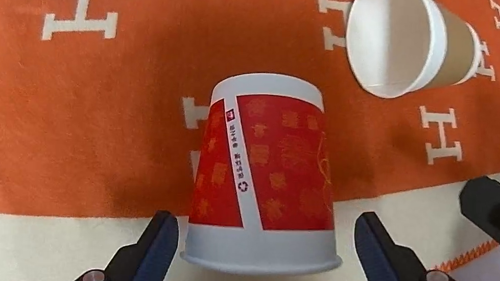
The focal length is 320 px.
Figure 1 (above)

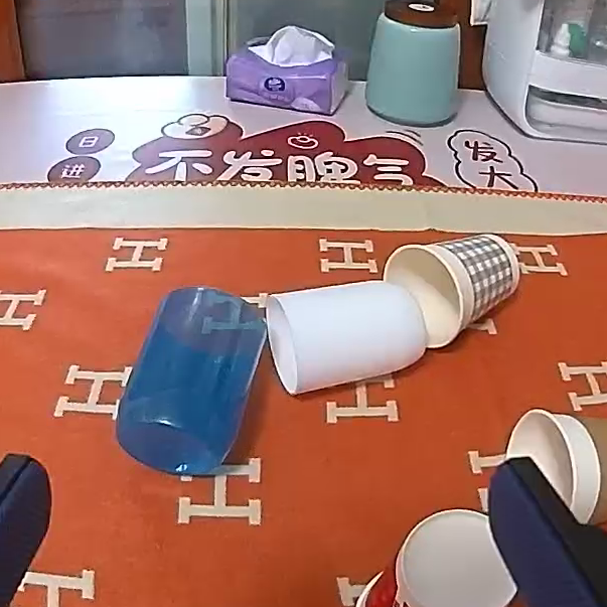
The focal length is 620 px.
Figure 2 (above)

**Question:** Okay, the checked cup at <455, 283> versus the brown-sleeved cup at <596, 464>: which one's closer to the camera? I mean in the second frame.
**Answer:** The brown-sleeved cup.

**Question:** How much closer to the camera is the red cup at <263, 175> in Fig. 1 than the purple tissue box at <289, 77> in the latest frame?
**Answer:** 614 millimeters.

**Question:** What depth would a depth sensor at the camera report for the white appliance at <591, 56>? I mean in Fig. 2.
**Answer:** Approx. 645 millimeters.

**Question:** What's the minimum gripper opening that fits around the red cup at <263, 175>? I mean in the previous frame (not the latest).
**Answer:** Approx. 56 millimeters.

